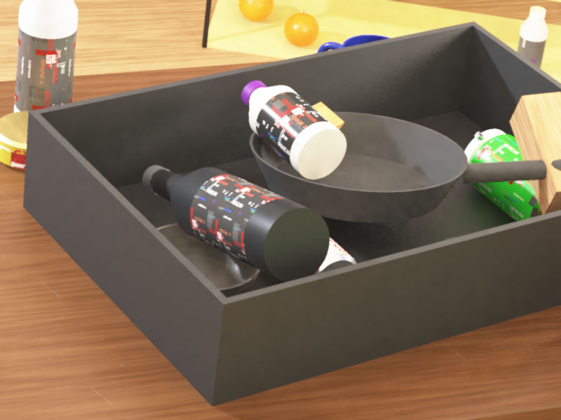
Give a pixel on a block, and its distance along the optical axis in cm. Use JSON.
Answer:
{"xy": [541, 143], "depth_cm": 242.3}

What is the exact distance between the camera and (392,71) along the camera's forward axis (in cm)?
264.0

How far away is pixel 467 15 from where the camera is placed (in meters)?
4.547

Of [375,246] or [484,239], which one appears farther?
[375,246]

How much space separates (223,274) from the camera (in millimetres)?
2357

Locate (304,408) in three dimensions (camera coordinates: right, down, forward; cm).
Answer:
(2.4, 19.4, 218.1)

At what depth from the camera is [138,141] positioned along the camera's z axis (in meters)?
2.475

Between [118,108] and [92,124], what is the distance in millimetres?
34

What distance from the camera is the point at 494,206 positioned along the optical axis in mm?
2548

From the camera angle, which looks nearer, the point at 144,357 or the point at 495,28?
the point at 144,357

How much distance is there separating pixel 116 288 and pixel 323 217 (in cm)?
30.1

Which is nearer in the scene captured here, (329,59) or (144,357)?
(144,357)

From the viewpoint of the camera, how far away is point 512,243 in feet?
7.531

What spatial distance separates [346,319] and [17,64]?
58.5cm

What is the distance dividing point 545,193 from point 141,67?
1.905 meters

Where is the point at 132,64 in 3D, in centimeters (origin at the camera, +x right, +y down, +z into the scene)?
(-28.1, -27.6, 423.1)

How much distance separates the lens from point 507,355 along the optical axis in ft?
7.536

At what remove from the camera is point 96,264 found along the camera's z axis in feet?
7.606
